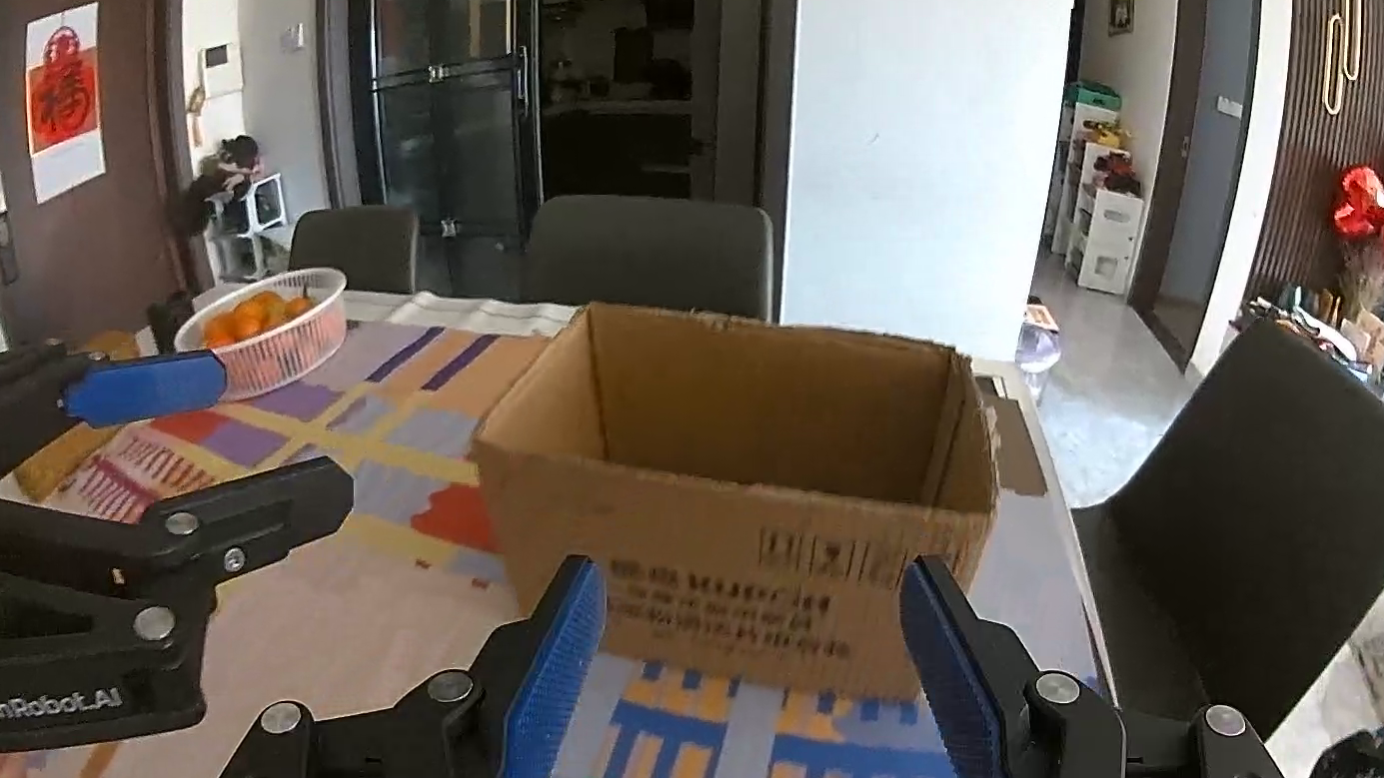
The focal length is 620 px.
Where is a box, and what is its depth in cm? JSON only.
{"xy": [762, 553], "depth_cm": 25.1}
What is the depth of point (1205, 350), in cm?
210.2
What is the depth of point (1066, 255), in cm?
351.8
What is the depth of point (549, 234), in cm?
84.8
